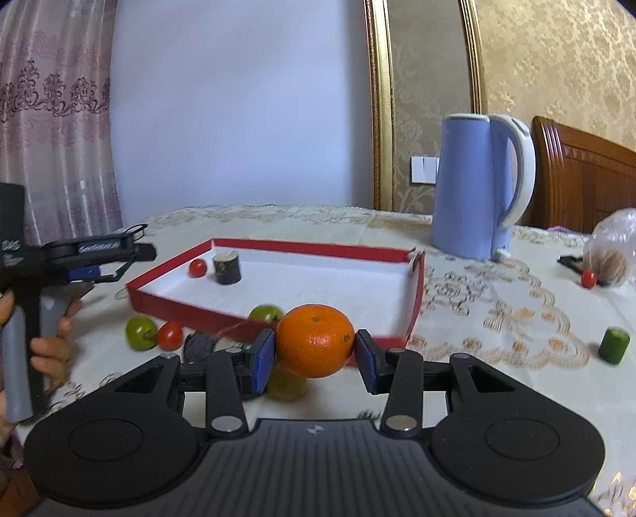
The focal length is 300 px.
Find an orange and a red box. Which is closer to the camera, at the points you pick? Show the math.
Orange: pixel (315, 341), depth ≈ 12.9 cm
Red box: pixel (278, 247), depth ≈ 42.8 cm
Depths: 12.9 < 42.8
Closer: orange
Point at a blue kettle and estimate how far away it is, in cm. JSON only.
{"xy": [477, 186], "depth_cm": 39.4}
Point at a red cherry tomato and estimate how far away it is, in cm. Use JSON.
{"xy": [170, 335], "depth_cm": 24.6}
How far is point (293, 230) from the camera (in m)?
0.599
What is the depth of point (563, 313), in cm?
25.5
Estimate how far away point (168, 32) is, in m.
0.913
